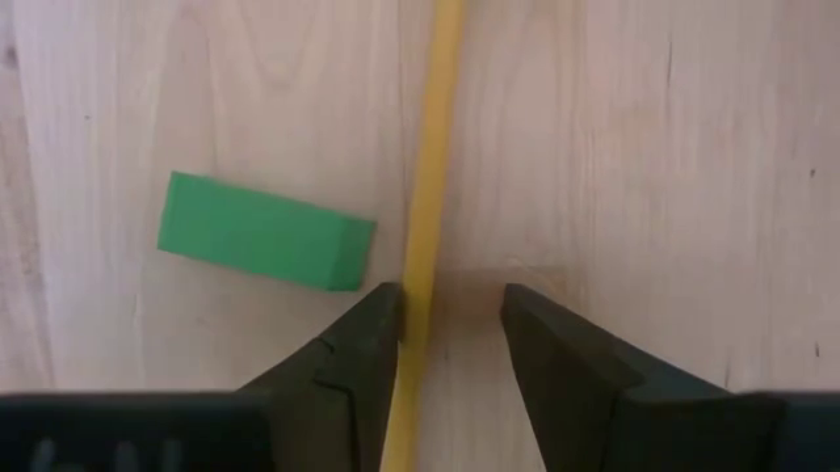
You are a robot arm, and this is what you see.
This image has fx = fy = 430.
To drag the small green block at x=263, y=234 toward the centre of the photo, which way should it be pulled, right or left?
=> right
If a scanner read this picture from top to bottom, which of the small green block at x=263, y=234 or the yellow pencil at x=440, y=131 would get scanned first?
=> the yellow pencil
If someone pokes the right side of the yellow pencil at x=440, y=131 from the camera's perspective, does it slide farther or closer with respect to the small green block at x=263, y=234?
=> closer
